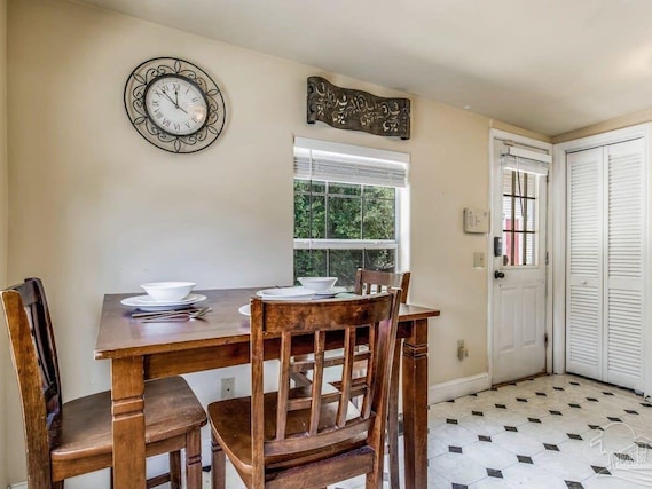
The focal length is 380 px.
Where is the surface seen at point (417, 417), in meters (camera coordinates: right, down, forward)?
(0.36, 0.69, 1.49)

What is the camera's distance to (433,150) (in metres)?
2.91

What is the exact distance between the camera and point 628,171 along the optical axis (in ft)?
10.3

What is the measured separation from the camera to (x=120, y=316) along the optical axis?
51.8 inches

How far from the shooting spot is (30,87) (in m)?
1.69

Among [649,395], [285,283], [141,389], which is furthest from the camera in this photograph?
[649,395]

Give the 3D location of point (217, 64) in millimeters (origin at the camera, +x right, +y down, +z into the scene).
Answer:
(-596, -987, 2083)

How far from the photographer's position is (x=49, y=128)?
1.72 metres

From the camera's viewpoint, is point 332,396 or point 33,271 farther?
point 33,271

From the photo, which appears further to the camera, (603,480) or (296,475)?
(603,480)

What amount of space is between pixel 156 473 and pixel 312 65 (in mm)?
2435

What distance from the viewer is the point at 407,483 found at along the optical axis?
1.52 m

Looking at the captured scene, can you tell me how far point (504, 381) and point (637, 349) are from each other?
1.07m

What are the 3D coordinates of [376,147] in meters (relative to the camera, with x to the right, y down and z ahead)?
(0.35, -0.68, 2.64)

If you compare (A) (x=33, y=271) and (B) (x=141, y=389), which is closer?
(B) (x=141, y=389)

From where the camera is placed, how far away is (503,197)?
3347mm

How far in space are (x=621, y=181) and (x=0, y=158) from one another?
419 cm

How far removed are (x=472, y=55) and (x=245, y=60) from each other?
131 centimetres

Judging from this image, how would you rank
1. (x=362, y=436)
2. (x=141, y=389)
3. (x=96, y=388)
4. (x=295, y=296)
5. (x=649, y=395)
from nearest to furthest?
(x=141, y=389), (x=362, y=436), (x=295, y=296), (x=96, y=388), (x=649, y=395)

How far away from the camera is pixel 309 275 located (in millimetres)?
2440

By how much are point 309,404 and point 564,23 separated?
2.13 m

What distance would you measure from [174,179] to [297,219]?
749mm

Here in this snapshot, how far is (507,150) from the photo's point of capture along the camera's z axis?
331 cm
